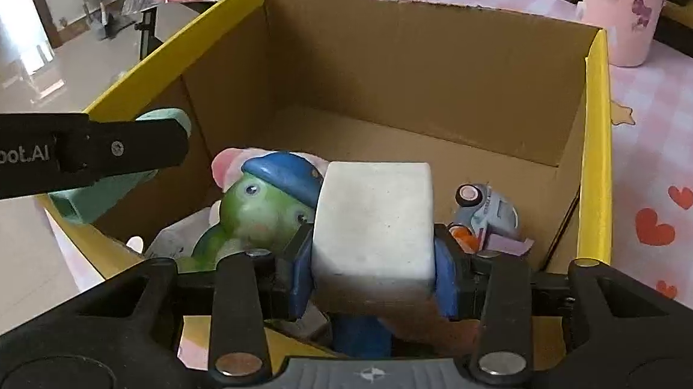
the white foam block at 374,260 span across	3 centimetres
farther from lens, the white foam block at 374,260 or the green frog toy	the green frog toy
